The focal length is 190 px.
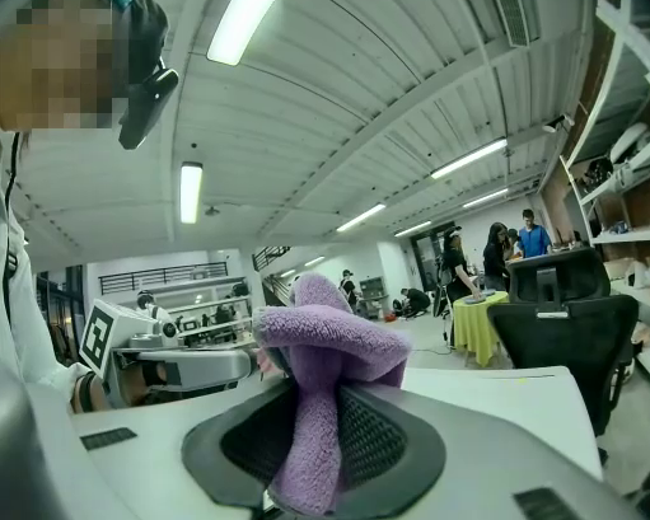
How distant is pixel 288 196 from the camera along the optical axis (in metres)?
3.247

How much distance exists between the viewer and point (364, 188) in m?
3.556

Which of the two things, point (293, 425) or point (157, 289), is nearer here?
point (293, 425)

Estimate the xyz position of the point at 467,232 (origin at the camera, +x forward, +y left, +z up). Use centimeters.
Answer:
(464.7, -392.7, 85.5)

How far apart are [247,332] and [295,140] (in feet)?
10.828

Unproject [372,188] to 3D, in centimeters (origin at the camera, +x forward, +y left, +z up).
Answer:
(363.7, -91.7, 140.1)

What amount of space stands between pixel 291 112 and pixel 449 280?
2556 mm

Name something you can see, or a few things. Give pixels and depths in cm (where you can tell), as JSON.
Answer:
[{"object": "black office chair", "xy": [564, 322]}, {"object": "yellow-draped table", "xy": [482, 322], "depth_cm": 148.4}]

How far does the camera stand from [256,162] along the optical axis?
224.0 cm

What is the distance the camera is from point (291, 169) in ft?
8.484

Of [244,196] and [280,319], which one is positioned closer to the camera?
[280,319]

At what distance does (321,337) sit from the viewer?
8.8 cm

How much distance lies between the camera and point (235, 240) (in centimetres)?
399.3

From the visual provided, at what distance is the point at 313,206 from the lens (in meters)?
3.768

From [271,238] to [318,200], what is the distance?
1489 mm

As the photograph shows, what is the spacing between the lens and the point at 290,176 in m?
2.715

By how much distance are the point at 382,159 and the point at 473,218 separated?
3.610 meters

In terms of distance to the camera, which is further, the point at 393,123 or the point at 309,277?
the point at 393,123
